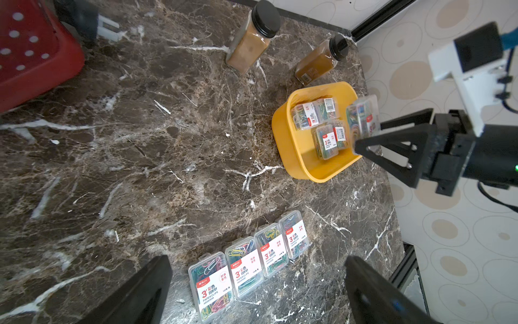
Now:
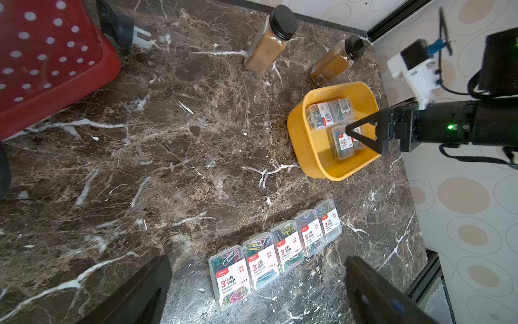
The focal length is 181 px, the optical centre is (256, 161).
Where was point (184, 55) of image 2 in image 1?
[159, 49]
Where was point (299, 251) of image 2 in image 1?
[284, 254]
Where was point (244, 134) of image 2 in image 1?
[227, 135]
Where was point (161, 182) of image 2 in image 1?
[135, 189]
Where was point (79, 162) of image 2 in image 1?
[35, 170]
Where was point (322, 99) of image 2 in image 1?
[307, 98]
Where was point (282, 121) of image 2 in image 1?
[266, 121]
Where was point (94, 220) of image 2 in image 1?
[55, 234]
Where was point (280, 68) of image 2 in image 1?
[264, 66]
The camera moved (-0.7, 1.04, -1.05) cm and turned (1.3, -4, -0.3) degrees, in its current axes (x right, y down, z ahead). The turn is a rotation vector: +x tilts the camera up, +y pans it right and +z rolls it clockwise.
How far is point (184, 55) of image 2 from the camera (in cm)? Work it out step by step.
Match in image 1: (159, 49)
Lens distortion: small, but non-square pixels can throw off triangulation
Estimated depth ≈ 29.4 cm
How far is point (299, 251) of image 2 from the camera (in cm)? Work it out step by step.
Match in image 1: (284, 254)
Lens distortion: small, but non-square pixels can throw off triangulation
Estimated depth ≈ 31.8 cm
